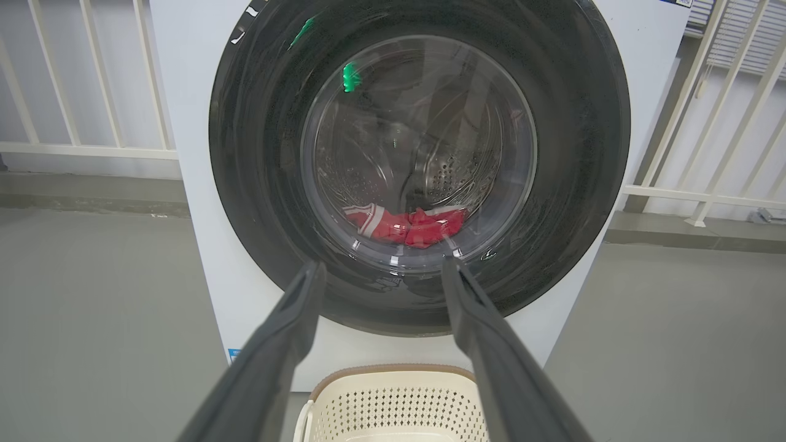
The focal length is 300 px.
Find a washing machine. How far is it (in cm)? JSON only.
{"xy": [408, 132], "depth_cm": 41.1}
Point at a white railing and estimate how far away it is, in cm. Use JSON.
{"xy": [162, 152], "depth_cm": 99.8}
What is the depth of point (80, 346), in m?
0.592
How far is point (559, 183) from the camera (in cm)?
36.1
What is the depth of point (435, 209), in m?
0.473
